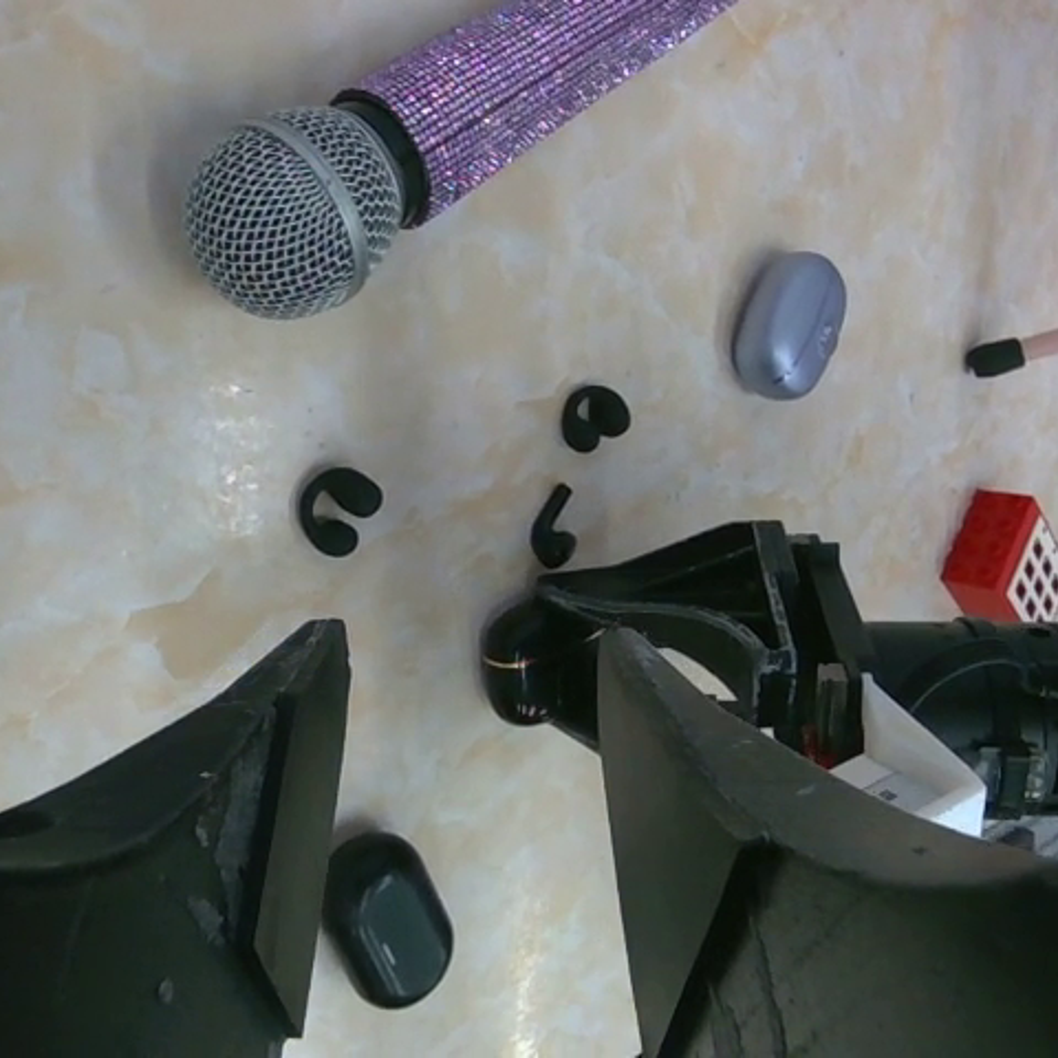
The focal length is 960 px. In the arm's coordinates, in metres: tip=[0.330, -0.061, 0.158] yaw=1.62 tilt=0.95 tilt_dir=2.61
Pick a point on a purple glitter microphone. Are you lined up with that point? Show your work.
Purple glitter microphone: at (336, 175)
Spot straight below the gripper: (147, 547)
Error right in the image ≈ 0.030 m
Error up in the image ≈ 0.094 m
Image right, in the arm's axes = (cos(yaw), sin(yaw)) = (cos(1.62), sin(1.62)) = (-0.049, 0.999)
Image up, in the arm's axes = (-sin(yaw), cos(yaw)) = (-0.999, -0.049)
Move = error right × image right + error up × image up = 0.030 × (-0.049, 0.999) + 0.094 × (-0.999, -0.049) = (-0.095, 0.025) m
Goal = tip + move = (0.330, -0.061) + (-0.095, 0.025) = (0.235, -0.036) m
Distance to move = √((-0.095)² + 0.025²) = 0.098 m
Lined up (within 0.02 m)? 0.098 ≥ 0.02, so no
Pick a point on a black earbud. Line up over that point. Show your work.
Black earbud: at (336, 483)
Spot straight below the gripper: (147, 547)
Error right in the image ≈ 0.055 m
Error up in the image ≈ 0.015 m
Image right, in the arm's axes = (cos(yaw), sin(yaw)) = (cos(1.62), sin(1.62)) = (-0.049, 0.999)
Image up, in the arm's axes = (-sin(yaw), cos(yaw)) = (-0.999, -0.049)
Move = error right × image right + error up × image up = 0.055 × (-0.049, 0.999) + 0.015 × (-0.999, -0.049) = (-0.018, 0.054) m
Goal = tip + move = (0.330, -0.061) + (-0.018, 0.054) = (0.312, -0.007) m
Distance to move = √((-0.018)² + 0.054²) = 0.057 m
Lined up before moving (within 0.02 m)? 0.057 ≥ 0.02, so no
